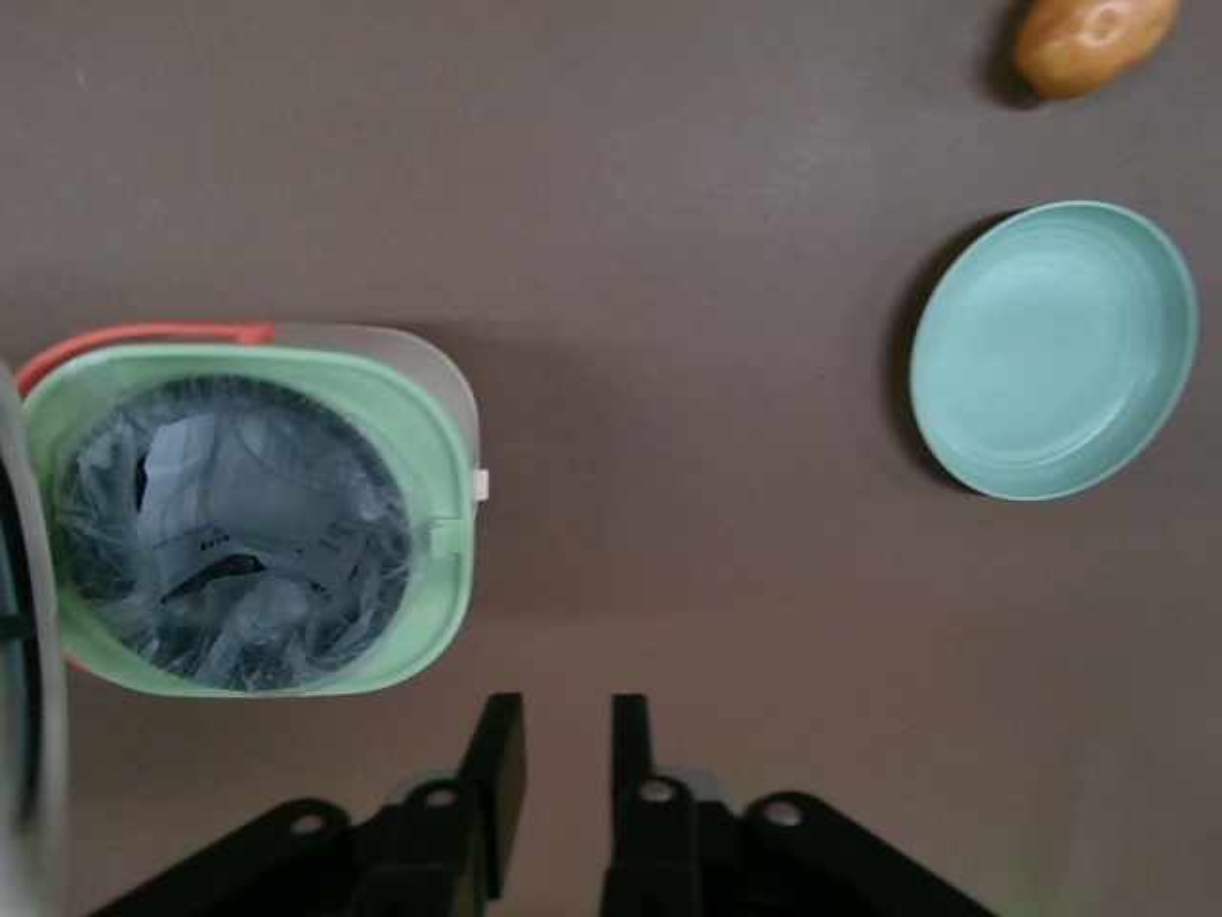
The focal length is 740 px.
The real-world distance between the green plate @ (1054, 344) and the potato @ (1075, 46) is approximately 18.3 centimetres.
